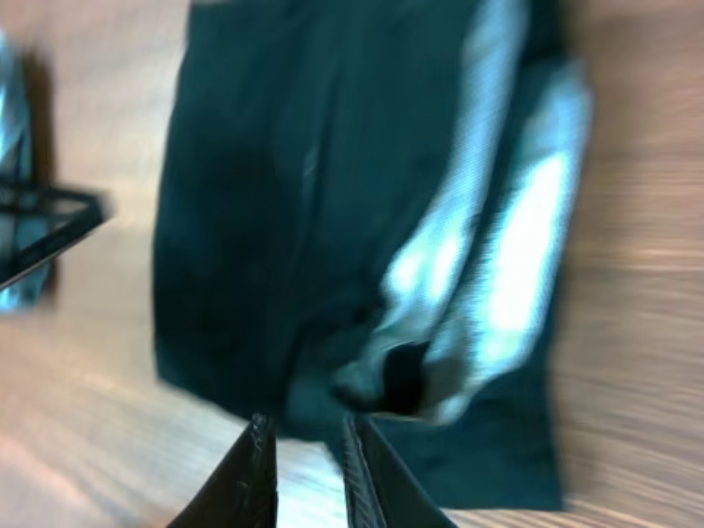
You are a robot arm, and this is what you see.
> Does the point at (690, 132) sit beyond the 350mm mark from the camera?
nope
> What's the z-distance of the point at (511, 223) from the camera?
approximately 226mm
> What's the camera's distance to the point at (568, 238)?
approximately 245mm
> Depth check: which is nearer the camera, the point at (464, 480) or the point at (255, 304)?
the point at (464, 480)
> Give me the depth of the point at (631, 189).
approximately 233mm
> Depth to the point at (625, 451), please.
approximately 233mm
> I'm wondering how far the point at (255, 304) is from the point at (464, 480).
approximately 161mm
